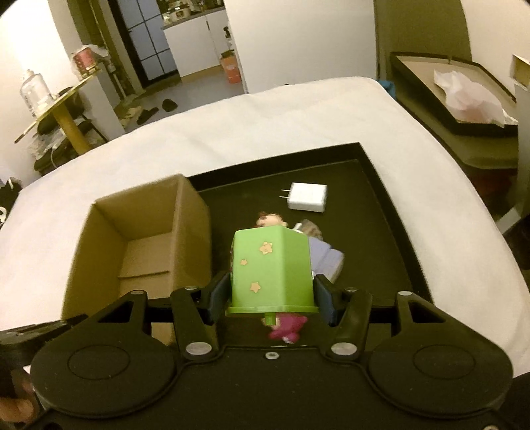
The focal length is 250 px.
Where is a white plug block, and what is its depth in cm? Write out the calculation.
Position in the image: (304, 196)
Endpoints: (288, 194), (326, 199)
Apparent size = sqrt((326 - 288)^2 + (199 - 194)^2) = 38 px
Real size: about 4.8 cm
Distance from the camera = focal length * real size / apparent size = 250 * 4.8 / 38 = 31.6 cm
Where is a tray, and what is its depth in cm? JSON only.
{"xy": [416, 67], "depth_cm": 48.2}
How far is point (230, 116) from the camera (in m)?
0.553
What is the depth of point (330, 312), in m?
0.092
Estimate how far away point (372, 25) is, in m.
1.094
